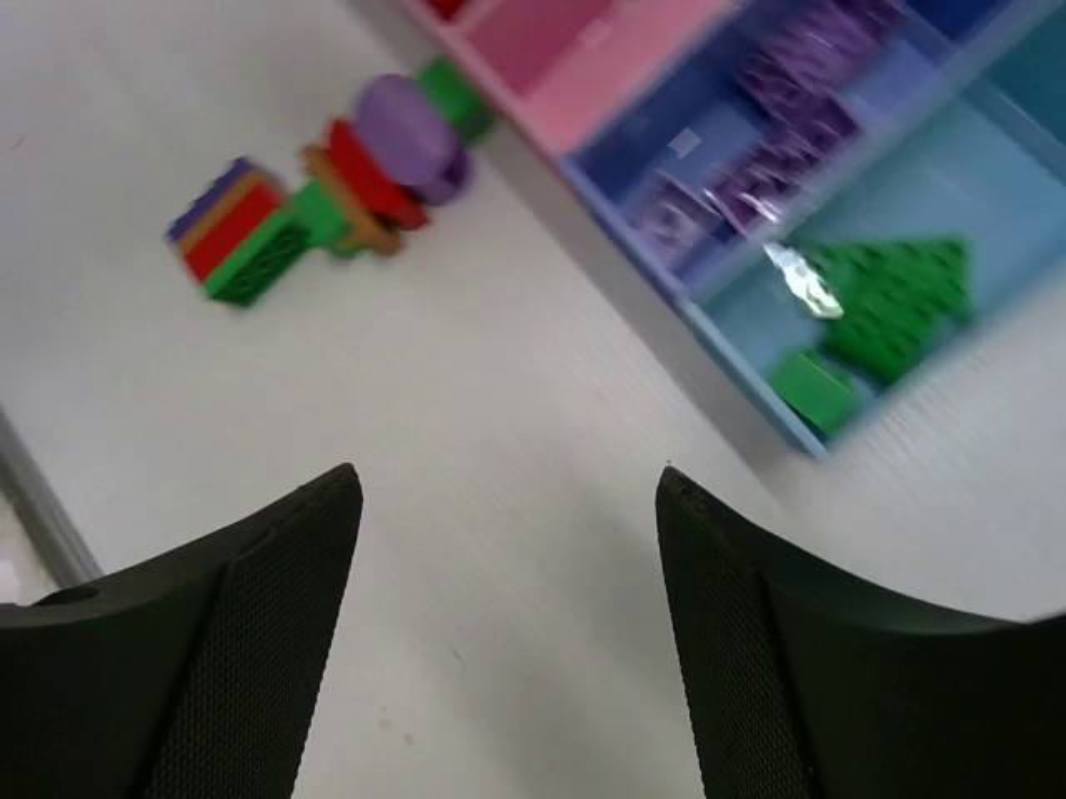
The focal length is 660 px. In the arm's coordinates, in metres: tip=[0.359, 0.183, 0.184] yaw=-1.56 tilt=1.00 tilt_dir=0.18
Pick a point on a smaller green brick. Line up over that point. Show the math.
Smaller green brick: pixel (445, 87)
Going straight down, the gripper lands at: (609, 475)
Gap right in the picture ~ -0.072 m
Gap up in the picture ~ 0.186 m
Picture right, in the arm's axes = (cos(yaw), sin(yaw)) = (cos(-1.56), sin(-1.56)) = (0.011, -1.000)
Picture up, in the arm's axes = (-sin(yaw), cos(yaw)) = (1.000, 0.011)
Move = gap right * picture right + gap up * picture up = -0.072 * (0.011, -1.000) + 0.186 * (1.000, 0.011) = (0.185, 0.074) m
Target = tip + move = (0.359, 0.183) + (0.185, 0.074) = (0.544, 0.257) m
Distance to move = sqrt(0.185**2 + 0.074**2) = 0.199 m
Lined up to begin with (within 0.02 m)? 0.199 >= 0.02, so no
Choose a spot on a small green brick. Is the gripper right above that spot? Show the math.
Small green brick: pixel (275, 245)
Going straight down, the gripper lands at: (609, 475)
Gap right in the picture ~ -0.173 m
Gap up in the picture ~ 0.120 m
Picture right, in the arm's axes = (cos(yaw), sin(yaw)) = (cos(-1.56), sin(-1.56)) = (0.011, -1.000)
Picture up, in the arm's axes = (-sin(yaw), cos(yaw)) = (1.000, 0.011)
Move = gap right * picture right + gap up * picture up = -0.173 * (0.011, -1.000) + 0.120 * (1.000, 0.011) = (0.118, 0.174) m
Target = tip + move = (0.359, 0.183) + (0.118, 0.174) = (0.477, 0.357) m
Distance to move = sqrt(0.118**2 + 0.174**2) = 0.210 m
Lined up (within 0.02 m)? 0.210 >= 0.02, so no
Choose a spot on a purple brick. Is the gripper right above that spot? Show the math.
Purple brick: pixel (242, 165)
Going straight down, the gripper lands at: (609, 475)
Gap right in the picture ~ -0.188 m
Gap up in the picture ~ 0.161 m
Picture right, in the arm's axes = (cos(yaw), sin(yaw)) = (cos(-1.56), sin(-1.56)) = (0.011, -1.000)
Picture up, in the arm's axes = (-sin(yaw), cos(yaw)) = (1.000, 0.011)
Move = gap right * picture right + gap up * picture up = -0.188 * (0.011, -1.000) + 0.161 * (1.000, 0.011) = (0.159, 0.190) m
Target = tip + move = (0.359, 0.183) + (0.159, 0.190) = (0.518, 0.373) m
Distance to move = sqrt(0.159**2 + 0.190**2) = 0.248 m
Lined up (within 0.02 m)? 0.248 >= 0.02, so no
